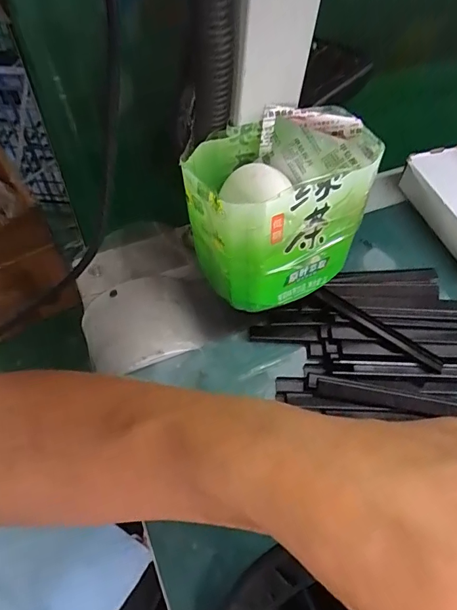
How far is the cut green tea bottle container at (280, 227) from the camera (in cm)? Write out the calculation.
Endpoints: (181, 162), (381, 162)
Physical size ~ 12.5 cm
Size in the image = 381 - 181 = 200 px
Focal length ~ 430 px
Distance from the camera = focal length * physical size / size in the image = 430 * 12.5 / 200 = 26.9 cm
